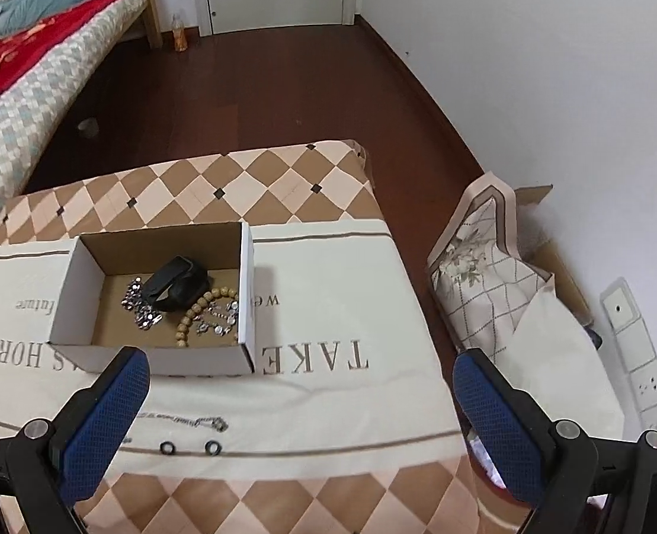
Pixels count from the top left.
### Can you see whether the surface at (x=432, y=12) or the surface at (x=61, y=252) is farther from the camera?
surface at (x=432, y=12)

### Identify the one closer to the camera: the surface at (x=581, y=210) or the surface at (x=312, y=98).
surface at (x=581, y=210)

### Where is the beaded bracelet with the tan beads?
The tan beaded bracelet is in the open box on the table.

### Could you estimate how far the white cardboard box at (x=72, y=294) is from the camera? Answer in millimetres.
285

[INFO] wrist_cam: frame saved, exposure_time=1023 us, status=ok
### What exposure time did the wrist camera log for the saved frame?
The logged exposure time was 1023 us.

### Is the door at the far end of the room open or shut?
Shut

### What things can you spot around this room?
There is a table with a patterned cloth, an open box of accessories, a chain, two small dark rings, a bed, a bottle, a door and a wall socket panel.

